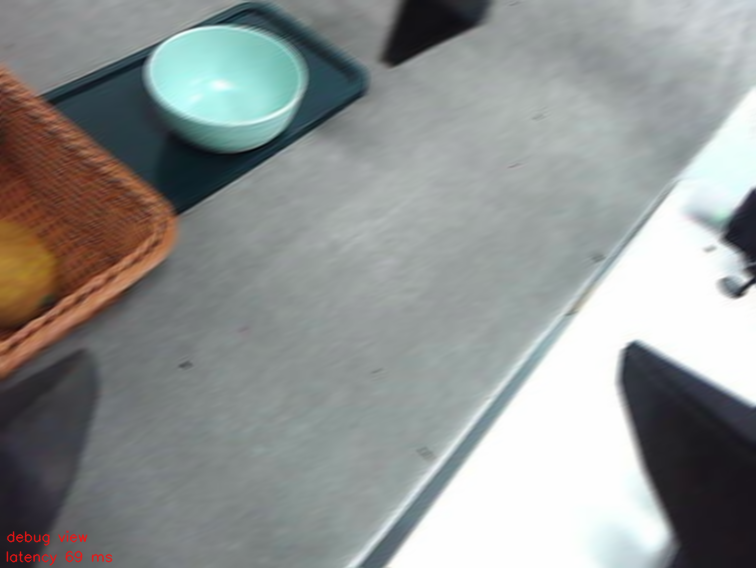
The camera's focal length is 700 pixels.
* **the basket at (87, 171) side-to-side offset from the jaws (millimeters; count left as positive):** 181
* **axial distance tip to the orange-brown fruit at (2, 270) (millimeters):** 263
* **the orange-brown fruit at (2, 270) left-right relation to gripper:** left
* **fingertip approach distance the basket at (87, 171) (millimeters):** 336
